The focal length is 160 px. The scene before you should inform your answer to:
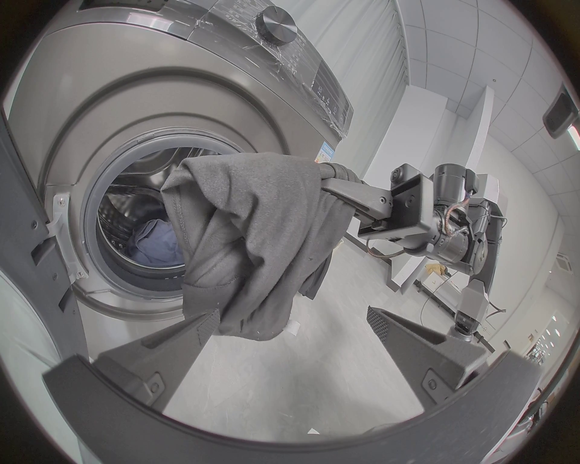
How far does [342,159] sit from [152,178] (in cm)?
160.4

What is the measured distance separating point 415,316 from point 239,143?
2.026 metres

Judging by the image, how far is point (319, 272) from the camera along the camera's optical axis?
0.753 m

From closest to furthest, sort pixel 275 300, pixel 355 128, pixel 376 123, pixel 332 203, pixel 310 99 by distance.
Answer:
pixel 332 203 < pixel 275 300 < pixel 310 99 < pixel 355 128 < pixel 376 123

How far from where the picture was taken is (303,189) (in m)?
0.107

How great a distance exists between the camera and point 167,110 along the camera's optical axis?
118 millimetres

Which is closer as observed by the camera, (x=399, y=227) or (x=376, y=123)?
(x=399, y=227)

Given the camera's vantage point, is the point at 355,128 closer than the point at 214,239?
No

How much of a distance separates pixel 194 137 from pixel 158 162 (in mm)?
300

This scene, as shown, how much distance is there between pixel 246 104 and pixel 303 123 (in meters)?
0.114

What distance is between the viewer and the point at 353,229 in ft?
7.841

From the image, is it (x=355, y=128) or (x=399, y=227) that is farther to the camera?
(x=355, y=128)

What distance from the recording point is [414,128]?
1.708 meters

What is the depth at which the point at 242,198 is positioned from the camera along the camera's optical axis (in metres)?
0.092

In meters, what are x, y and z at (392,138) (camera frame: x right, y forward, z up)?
(1.574, 1.912, 1.416)

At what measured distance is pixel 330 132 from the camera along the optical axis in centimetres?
30.7

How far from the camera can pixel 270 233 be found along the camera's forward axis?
10.7 centimetres

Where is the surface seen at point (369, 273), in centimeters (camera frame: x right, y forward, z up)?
(92.7, 167.2, -49.4)

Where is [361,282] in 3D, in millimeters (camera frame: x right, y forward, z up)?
(696, 1406, -496)

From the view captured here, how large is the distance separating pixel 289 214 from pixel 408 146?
9.030ft

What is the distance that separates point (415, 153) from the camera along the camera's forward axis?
5.795 ft

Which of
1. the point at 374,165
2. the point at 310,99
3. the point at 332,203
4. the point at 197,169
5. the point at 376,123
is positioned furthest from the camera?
the point at 374,165

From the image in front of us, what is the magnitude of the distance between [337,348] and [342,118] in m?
0.926
